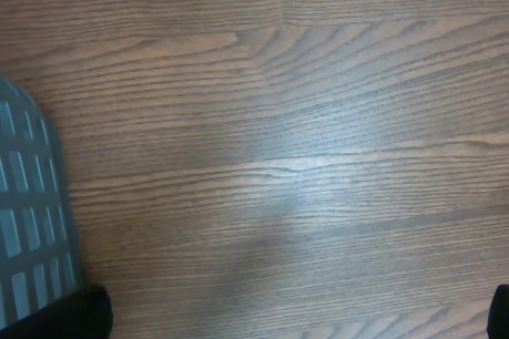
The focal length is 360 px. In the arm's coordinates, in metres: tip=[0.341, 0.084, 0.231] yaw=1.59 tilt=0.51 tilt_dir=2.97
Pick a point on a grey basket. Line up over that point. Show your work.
Grey basket: pixel (8, 247)
Spot straight below the gripper: (264, 225)
Gap right in the image: about -0.145 m
Gap up in the image: about -0.002 m
Image right, in the arm's axes = (cos(yaw), sin(yaw)) = (cos(1.59), sin(1.59)) = (-0.019, 1.000)
Image up, in the arm's axes = (-sin(yaw), cos(yaw)) = (-1.000, -0.019)
Move = gap right * image right + gap up * image up = -0.145 * (-0.019, 1.000) + (-0.002) * (-1.000, -0.019) = (0.005, -0.145) m
New position = tip + move = (0.341, 0.084) + (0.005, -0.145) = (0.346, -0.061) m
Length of the move = sqrt(0.005^2 + (-0.145)^2) = 0.145 m
Lined up to begin with (within 0.02 m)? 0.145 >= 0.02, so no
